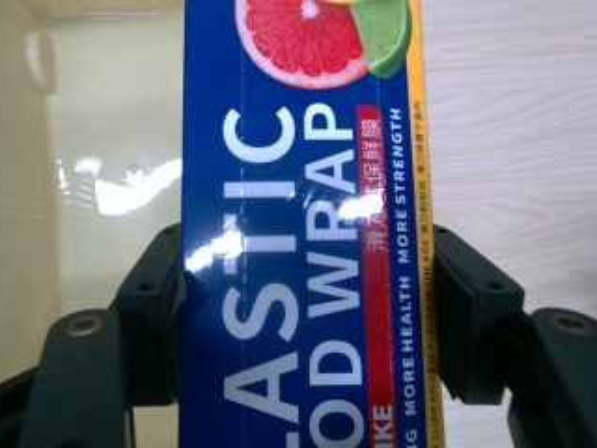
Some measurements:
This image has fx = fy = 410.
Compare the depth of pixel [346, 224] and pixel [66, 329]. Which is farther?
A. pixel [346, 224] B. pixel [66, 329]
A
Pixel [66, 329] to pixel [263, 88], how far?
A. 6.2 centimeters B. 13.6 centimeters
A
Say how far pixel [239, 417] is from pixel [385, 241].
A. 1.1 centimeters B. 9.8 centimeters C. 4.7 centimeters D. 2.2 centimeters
C
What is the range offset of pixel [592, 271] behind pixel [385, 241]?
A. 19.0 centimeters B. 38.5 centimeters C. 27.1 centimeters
B
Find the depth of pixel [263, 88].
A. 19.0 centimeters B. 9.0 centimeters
B
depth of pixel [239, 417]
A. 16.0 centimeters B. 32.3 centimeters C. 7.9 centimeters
C
